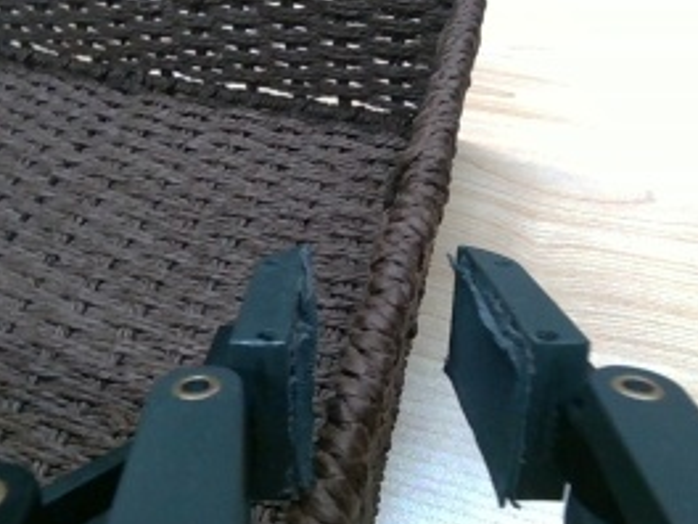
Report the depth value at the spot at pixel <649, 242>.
26.0 cm
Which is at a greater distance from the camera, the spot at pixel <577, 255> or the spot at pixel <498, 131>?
the spot at pixel <498, 131>
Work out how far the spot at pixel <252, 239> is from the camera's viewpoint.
24.4 cm
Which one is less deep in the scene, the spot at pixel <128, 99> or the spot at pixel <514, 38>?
the spot at pixel <128, 99>
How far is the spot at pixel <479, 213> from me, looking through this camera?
27.4 cm
